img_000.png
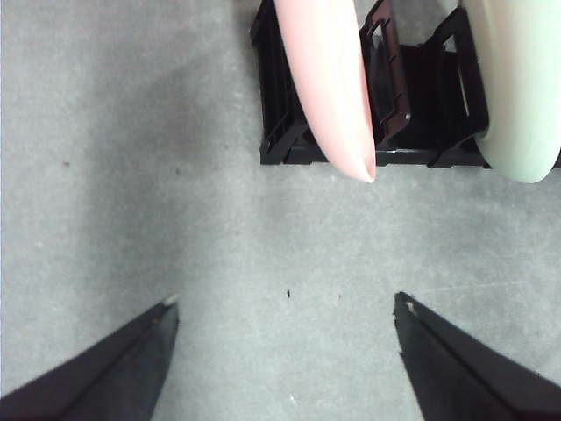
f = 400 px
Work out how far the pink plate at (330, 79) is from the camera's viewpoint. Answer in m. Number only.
0.192

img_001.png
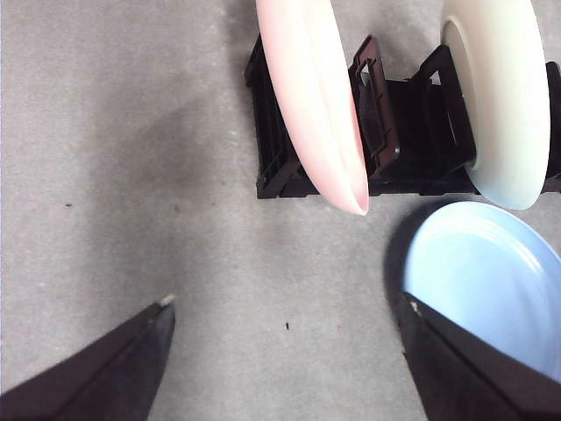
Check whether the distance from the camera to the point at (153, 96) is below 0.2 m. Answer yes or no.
No.

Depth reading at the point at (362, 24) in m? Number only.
0.428

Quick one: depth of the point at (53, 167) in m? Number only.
0.286

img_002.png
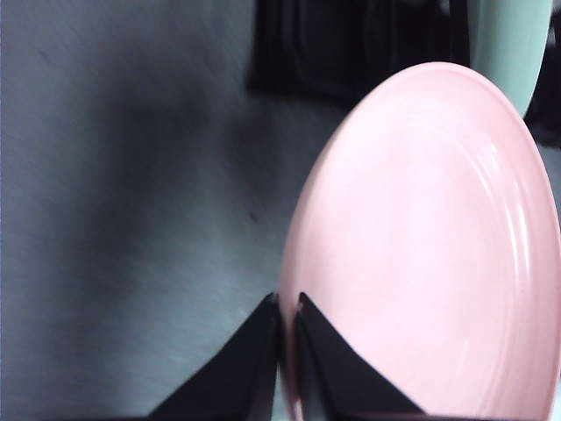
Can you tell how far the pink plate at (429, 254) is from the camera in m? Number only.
0.179

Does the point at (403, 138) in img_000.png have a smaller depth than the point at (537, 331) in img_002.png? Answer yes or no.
No.

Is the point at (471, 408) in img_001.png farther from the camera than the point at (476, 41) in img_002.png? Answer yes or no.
No.

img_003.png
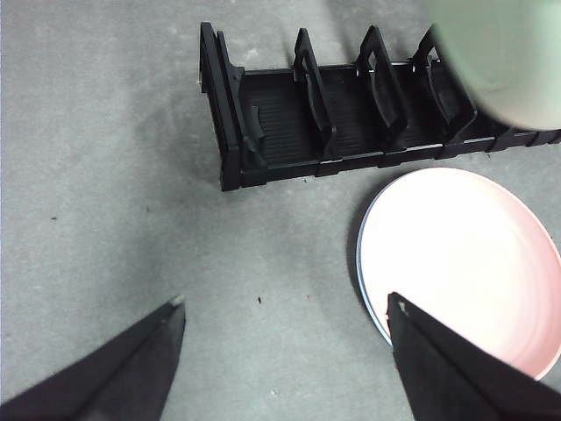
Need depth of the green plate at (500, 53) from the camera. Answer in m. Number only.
0.154

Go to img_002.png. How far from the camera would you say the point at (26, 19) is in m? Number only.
0.265

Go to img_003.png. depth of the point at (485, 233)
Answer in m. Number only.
0.402

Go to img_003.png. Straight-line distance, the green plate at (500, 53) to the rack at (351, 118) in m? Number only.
0.260

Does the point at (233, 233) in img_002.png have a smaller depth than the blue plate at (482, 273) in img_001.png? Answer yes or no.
Yes.

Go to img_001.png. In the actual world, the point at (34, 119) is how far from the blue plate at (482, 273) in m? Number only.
0.396

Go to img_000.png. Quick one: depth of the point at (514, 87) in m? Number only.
0.244

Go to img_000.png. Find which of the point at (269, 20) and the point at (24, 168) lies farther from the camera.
point at (269, 20)

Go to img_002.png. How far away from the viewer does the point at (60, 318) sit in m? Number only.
0.249

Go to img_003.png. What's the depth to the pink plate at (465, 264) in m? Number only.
0.386

